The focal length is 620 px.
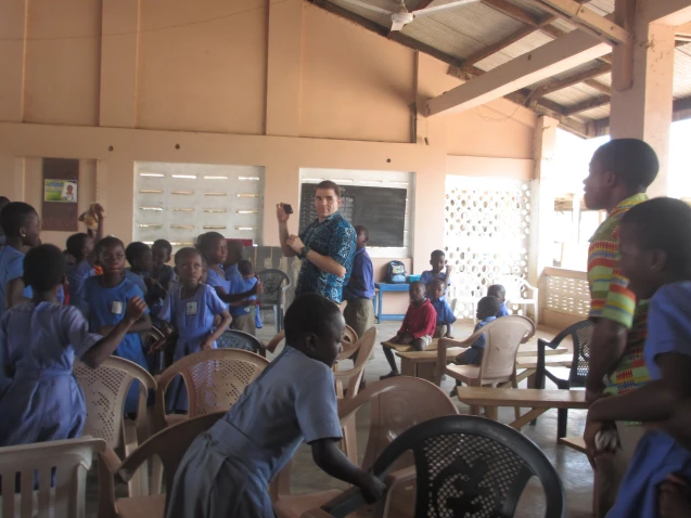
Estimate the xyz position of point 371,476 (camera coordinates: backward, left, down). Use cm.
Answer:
(-152, -6, 53)

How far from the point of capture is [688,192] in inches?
428

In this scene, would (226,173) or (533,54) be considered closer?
(533,54)

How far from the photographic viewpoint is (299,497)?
2.12 metres

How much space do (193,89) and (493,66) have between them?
4.27 metres

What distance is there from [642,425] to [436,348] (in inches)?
138

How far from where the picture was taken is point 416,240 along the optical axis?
9232 mm

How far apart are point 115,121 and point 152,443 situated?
24.6ft

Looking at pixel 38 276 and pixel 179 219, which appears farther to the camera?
pixel 179 219

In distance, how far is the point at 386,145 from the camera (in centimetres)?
915

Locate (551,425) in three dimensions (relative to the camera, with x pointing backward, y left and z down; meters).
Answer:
(-4.37, -1.44, 1.16)

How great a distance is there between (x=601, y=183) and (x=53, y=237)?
26.3 ft

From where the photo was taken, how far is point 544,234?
9724 mm

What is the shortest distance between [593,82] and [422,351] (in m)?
5.06

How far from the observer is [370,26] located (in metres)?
9.10

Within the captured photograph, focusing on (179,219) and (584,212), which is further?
(584,212)

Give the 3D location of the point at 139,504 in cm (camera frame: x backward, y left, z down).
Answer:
(-198, 65, 78)

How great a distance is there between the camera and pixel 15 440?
211 centimetres

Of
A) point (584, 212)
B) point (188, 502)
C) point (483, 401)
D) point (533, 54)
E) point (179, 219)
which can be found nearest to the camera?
point (188, 502)

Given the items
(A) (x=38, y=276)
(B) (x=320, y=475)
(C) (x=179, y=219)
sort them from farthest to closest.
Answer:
(C) (x=179, y=219), (B) (x=320, y=475), (A) (x=38, y=276)

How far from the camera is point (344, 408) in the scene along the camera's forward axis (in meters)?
2.15

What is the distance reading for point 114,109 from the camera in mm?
8339

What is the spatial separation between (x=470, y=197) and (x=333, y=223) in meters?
6.99
